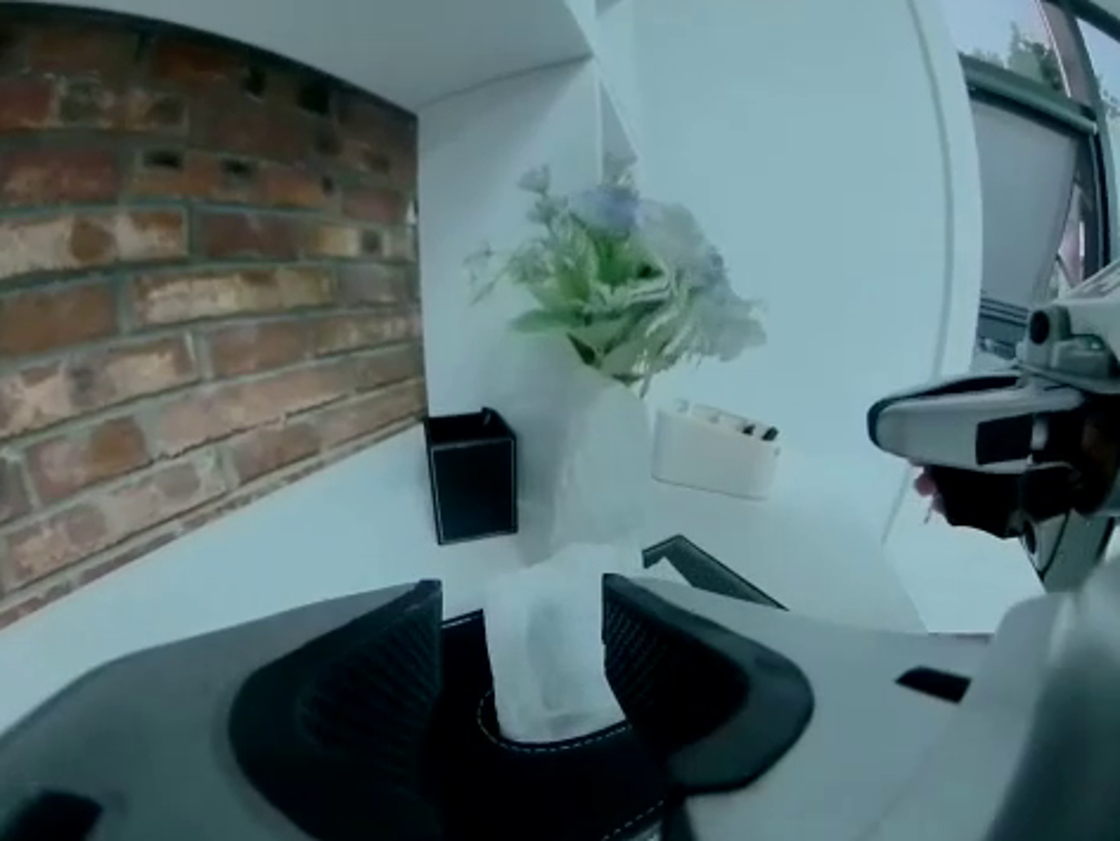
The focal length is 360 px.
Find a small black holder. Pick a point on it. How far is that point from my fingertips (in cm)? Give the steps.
Where the fingertips would meet: at (534, 568), depth ≈ 11.0 cm
Small black holder: at (470, 474), depth ≈ 34.9 cm
Forward = object depth − fingertip depth = 34.9 − 11.0 = 23.9 cm
Right of the fingertips ≈ -4.7 cm
Down from the fingertips ≈ 1.7 cm
Distance = √(forward² + right² + down²) = √(23.9² + (-4.7)² + 1.7²) = 24.4 cm
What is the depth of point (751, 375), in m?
0.673
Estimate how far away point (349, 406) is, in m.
0.450
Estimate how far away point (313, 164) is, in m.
0.339
